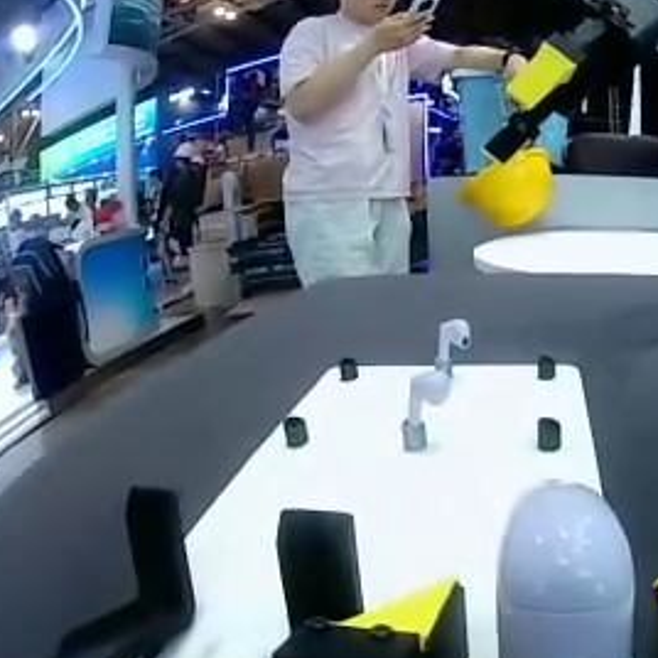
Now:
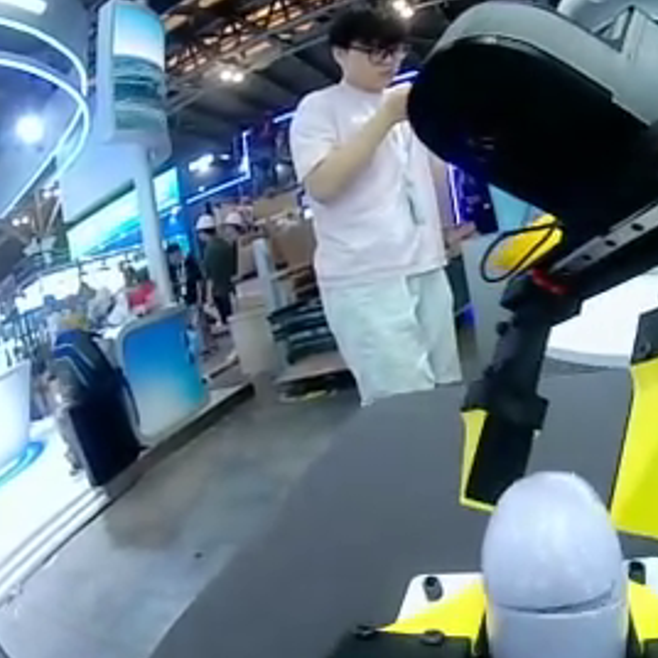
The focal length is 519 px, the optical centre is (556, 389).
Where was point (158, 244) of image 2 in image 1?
[130, 167]
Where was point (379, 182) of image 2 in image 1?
[357, 108]
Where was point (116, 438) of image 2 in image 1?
[65, 353]
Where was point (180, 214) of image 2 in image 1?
[153, 145]
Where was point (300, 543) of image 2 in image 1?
[231, 356]
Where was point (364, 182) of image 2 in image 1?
[343, 105]
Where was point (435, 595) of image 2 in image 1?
[351, 373]
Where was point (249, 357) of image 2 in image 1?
[203, 290]
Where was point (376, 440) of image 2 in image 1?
[320, 299]
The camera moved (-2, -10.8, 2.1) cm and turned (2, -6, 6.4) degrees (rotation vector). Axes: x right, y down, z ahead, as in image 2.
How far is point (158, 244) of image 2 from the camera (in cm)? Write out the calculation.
In image 1: (130, 167)
Lens distortion: too large to triangulate
Depth ≈ 256.9 cm
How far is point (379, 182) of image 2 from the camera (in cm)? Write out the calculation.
In image 1: (357, 108)
Lens distortion: too large to triangulate
Depth ≈ 111.7 cm
